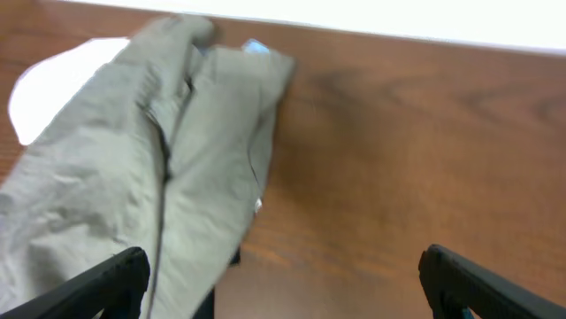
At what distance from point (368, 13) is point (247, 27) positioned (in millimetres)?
184

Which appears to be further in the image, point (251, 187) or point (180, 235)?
point (251, 187)

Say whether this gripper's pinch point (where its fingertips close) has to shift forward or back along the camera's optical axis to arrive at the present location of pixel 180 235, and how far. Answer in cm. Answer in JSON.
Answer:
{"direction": "forward", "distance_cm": 18.4}

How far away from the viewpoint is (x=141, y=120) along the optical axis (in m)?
0.294

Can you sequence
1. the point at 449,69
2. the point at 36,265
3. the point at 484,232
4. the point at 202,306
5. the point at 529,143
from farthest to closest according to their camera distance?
1. the point at 449,69
2. the point at 529,143
3. the point at 484,232
4. the point at 202,306
5. the point at 36,265

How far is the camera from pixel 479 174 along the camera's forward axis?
0.354 m

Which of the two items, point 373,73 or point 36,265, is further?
point 373,73

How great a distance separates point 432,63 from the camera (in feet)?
1.361

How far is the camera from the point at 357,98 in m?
0.398

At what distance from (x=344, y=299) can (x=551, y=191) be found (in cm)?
28.3

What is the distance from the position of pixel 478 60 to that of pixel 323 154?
0.897ft

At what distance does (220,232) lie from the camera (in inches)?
11.58

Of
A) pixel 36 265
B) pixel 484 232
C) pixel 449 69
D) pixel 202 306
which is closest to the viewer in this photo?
pixel 36 265

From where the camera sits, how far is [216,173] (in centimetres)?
30.6

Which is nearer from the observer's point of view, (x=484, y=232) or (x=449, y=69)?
(x=484, y=232)

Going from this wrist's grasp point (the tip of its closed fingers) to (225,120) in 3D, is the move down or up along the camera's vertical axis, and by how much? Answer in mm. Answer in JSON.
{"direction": "up", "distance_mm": 78}

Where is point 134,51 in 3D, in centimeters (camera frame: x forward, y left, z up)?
(35.4, 18.7, 13.4)

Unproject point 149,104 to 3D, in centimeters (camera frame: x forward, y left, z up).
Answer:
(30.6, 14.6, 6.0)

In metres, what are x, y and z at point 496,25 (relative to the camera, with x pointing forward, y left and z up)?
(0.387, -0.287, 0.183)

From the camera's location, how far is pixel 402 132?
377mm

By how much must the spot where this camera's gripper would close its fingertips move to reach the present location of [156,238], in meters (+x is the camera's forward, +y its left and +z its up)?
(0.174, 0.120, -0.040)

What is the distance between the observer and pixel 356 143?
37.4 cm

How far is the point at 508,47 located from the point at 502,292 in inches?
19.31

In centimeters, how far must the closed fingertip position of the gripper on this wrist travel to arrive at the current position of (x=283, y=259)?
24.3

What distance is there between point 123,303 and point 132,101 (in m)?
0.270

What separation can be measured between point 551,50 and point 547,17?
0.230ft

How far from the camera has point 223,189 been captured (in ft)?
1.004
